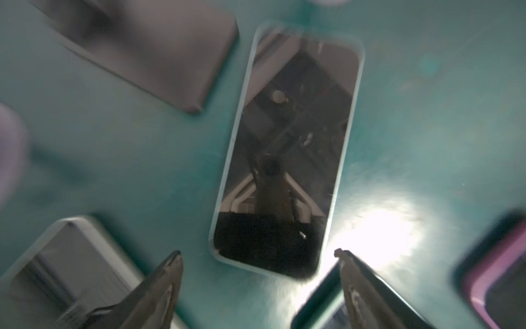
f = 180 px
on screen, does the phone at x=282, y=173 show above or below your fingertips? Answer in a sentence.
In the image, the phone at x=282, y=173 is above the fingertips.
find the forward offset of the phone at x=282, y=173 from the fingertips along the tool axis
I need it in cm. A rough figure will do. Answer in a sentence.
The forward offset of the phone at x=282, y=173 from the gripper's fingertips along the tool axis is 5 cm.
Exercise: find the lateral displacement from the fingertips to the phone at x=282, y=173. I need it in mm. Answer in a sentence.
The lateral move that lines the hand up with the phone at x=282, y=173 is 16 mm to the right.
